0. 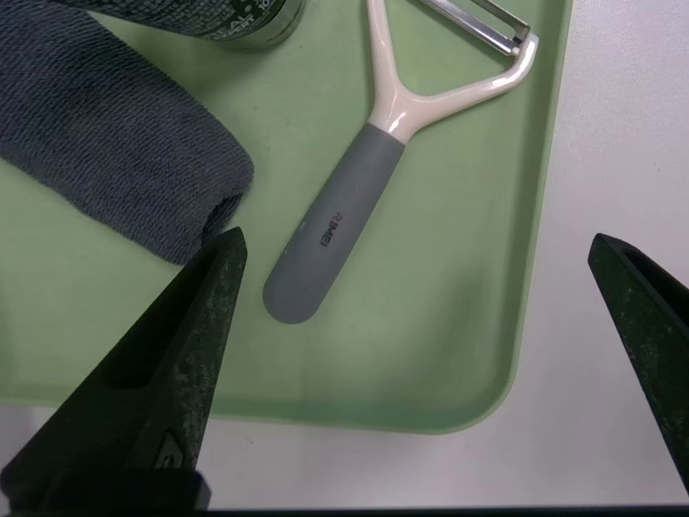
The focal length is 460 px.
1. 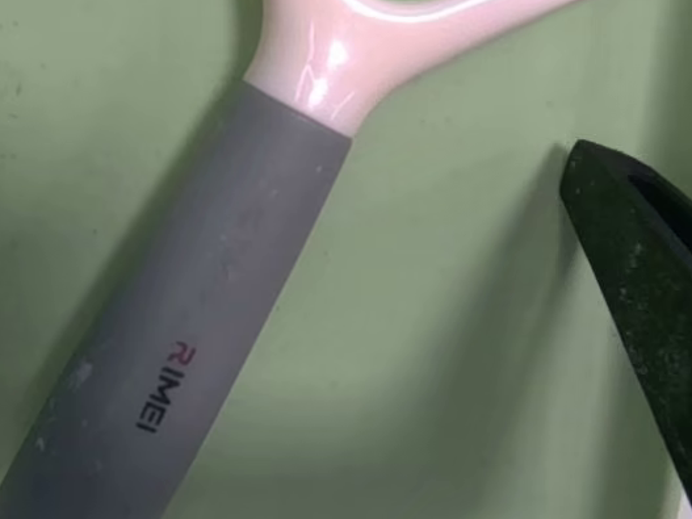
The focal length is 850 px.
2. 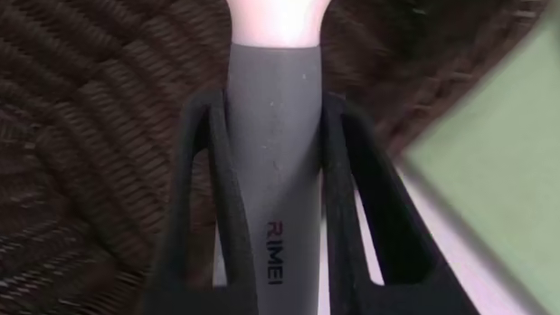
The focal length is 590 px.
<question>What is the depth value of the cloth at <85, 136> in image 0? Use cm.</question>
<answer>15 cm</answer>
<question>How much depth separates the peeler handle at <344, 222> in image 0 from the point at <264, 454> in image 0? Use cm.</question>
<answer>5 cm</answer>
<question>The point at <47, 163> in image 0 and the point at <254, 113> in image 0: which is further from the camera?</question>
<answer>The point at <254, 113> in image 0</answer>
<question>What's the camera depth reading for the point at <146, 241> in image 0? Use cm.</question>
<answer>17 cm</answer>
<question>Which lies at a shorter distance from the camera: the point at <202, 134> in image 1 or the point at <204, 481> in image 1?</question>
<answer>The point at <202, 134> in image 1</answer>
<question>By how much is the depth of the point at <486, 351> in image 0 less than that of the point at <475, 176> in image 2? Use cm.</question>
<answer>13 cm</answer>
